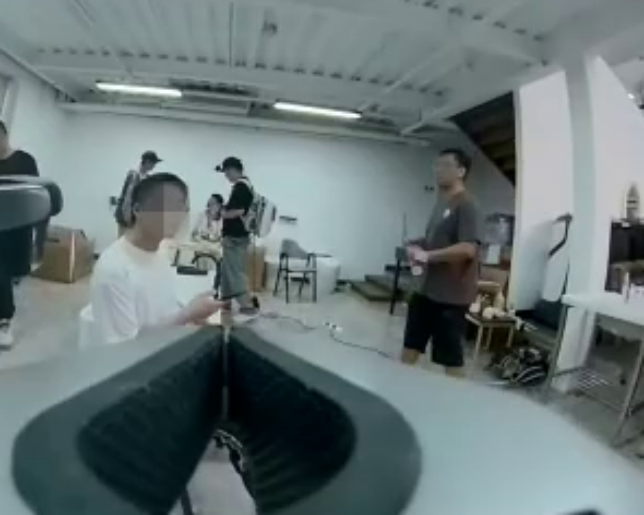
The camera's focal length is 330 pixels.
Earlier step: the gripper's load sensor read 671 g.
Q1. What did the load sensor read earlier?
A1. 671 g

Q2. Is the camera more than 180 centimeters away from the point at (426,99)?
A2. Yes

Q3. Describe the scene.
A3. Several people are standing or sitting in a white-walled room with strip lights on the ceiling, seen through a wide-angle lens. Two people wearing caps and backpacks are towards the back, and there are a chair, cardboard boxes and tables around the room. Dark ridged gripper parts fill the bottom foreground.

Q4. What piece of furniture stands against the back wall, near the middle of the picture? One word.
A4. Chair

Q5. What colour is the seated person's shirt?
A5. White

